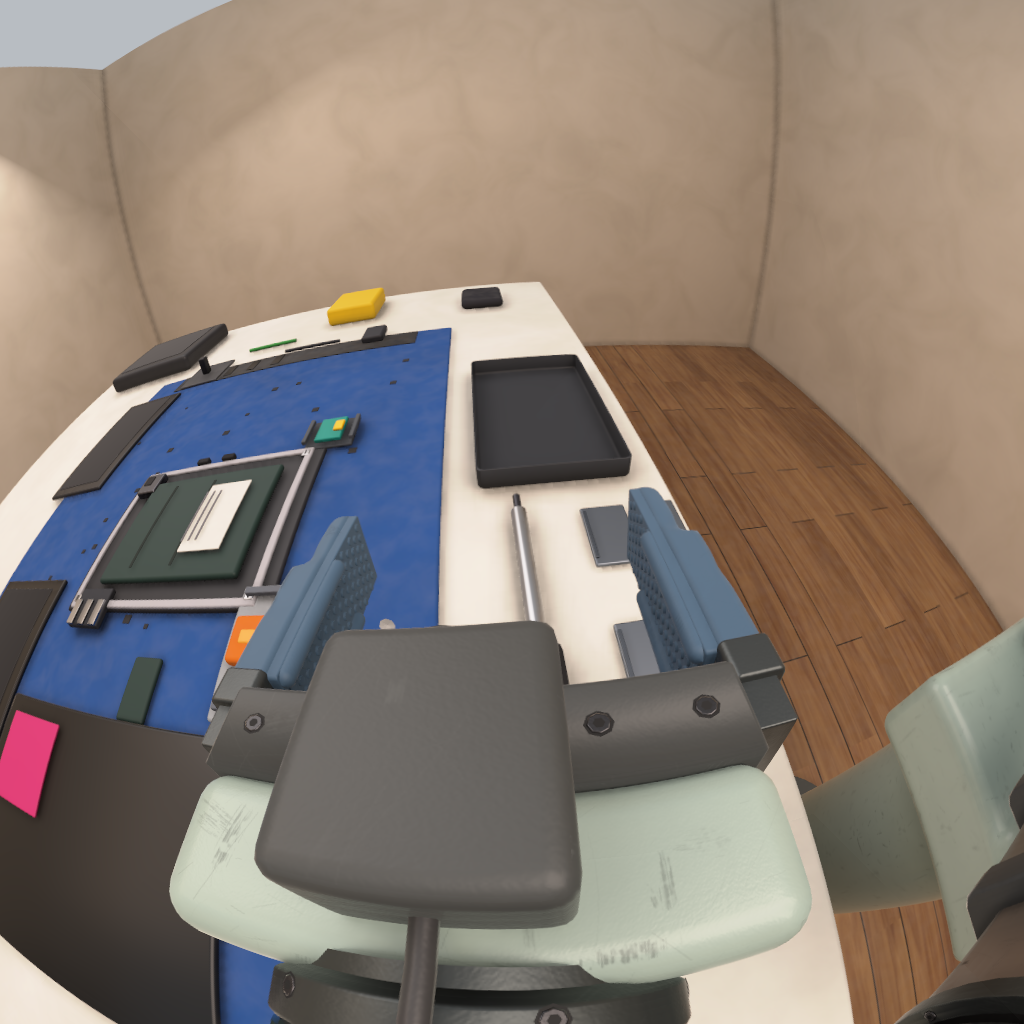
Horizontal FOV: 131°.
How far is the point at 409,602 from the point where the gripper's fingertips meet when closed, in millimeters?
341

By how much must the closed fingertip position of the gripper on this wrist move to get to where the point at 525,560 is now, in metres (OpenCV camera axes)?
(0.021, 0.044, 0.327)

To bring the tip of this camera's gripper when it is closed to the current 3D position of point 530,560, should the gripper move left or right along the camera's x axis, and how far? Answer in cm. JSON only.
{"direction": "right", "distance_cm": 2.6}

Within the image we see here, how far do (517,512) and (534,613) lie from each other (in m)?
0.149

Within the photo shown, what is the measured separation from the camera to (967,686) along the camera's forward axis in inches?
8.23

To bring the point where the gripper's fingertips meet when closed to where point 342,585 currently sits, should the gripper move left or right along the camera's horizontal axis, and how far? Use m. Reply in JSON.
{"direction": "left", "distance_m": 0.048}

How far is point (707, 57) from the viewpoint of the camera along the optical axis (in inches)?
59.19

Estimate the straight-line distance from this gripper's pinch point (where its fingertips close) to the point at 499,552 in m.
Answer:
0.377

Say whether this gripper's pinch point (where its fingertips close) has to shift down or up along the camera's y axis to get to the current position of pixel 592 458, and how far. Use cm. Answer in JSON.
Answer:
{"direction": "up", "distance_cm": 8.9}

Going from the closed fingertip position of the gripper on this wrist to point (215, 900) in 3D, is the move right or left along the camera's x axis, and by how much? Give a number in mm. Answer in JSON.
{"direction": "left", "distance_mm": 36}

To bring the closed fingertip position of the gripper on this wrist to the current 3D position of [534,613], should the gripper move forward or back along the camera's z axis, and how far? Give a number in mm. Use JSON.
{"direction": "forward", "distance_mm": 274}

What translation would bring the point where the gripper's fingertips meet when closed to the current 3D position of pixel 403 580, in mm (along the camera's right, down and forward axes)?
(-117, 69, 335)

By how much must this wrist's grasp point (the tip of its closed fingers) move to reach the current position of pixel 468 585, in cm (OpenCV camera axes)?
(-4.3, 7.4, 33.9)

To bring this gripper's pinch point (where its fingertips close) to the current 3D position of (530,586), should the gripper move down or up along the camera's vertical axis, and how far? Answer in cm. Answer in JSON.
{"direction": "down", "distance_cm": 6.9}

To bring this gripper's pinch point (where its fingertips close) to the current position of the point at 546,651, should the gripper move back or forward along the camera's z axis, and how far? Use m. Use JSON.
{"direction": "back", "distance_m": 0.107}

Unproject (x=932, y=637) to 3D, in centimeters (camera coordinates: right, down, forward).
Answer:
(154.6, 46.1, 107.5)

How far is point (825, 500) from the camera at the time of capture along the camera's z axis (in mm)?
1645

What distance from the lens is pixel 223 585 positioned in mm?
480
